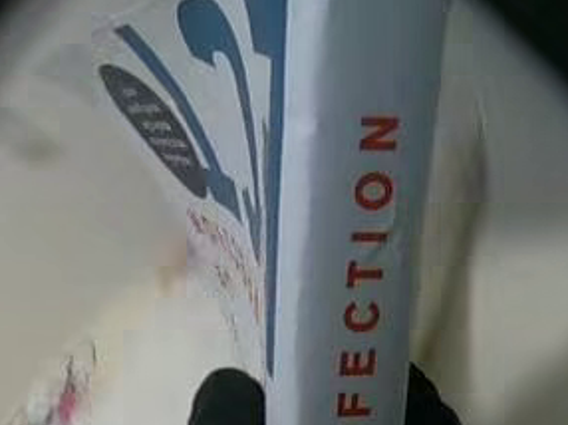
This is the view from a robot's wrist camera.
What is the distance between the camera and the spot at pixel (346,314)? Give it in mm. about 66 millimeters
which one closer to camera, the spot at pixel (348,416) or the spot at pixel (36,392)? the spot at pixel (348,416)
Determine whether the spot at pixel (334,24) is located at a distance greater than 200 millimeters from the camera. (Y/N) N
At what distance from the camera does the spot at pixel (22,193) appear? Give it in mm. about 870 millimeters
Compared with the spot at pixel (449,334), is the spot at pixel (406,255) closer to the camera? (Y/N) Y
